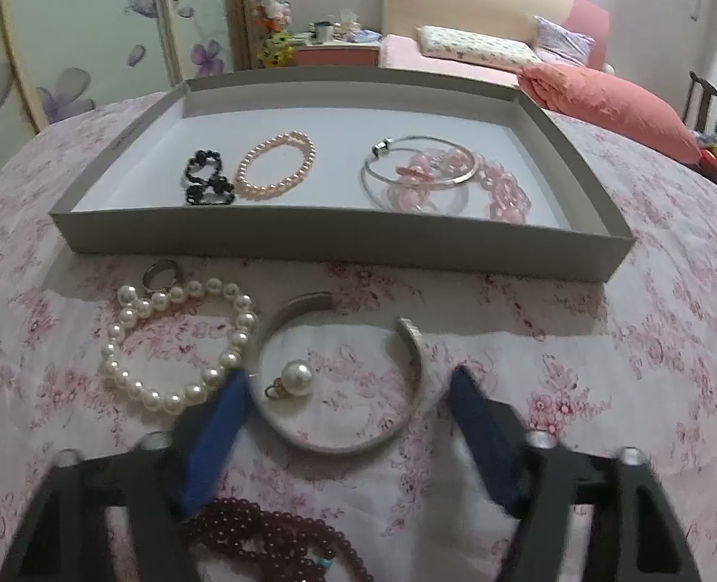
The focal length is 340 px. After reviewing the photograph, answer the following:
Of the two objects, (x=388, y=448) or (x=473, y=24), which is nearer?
(x=388, y=448)

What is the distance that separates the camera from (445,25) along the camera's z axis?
150.8cm

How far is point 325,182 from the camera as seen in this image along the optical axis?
0.196 metres

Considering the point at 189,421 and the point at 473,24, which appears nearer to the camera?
the point at 189,421

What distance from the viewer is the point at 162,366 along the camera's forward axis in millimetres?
123

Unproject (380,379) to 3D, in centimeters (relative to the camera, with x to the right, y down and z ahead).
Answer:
(0.8, 3.3, 12.5)

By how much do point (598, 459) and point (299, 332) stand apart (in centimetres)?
11.6

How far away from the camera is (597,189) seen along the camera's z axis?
160 millimetres

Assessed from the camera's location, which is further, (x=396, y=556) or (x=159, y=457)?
(x=396, y=556)

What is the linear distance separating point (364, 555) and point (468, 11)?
89.22 inches

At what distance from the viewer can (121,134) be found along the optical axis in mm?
192

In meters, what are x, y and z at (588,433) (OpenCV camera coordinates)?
(0.095, 0.058, 0.107)

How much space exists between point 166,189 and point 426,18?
2.073 metres

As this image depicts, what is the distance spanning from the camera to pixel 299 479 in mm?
101

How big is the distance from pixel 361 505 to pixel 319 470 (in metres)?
0.019

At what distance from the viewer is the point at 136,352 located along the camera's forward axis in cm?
12.6

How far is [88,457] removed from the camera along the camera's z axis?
94 millimetres

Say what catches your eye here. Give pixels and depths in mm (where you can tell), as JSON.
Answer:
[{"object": "white pearl bracelet", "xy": [179, 345]}, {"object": "black beaded bracelet", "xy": [207, 179]}, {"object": "small silver ring", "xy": [157, 270]}, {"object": "pink floral cloth", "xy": [601, 370], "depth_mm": 124}, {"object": "thin silver bangle", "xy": [420, 162]}, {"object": "dark red bead necklace", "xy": [291, 563]}]
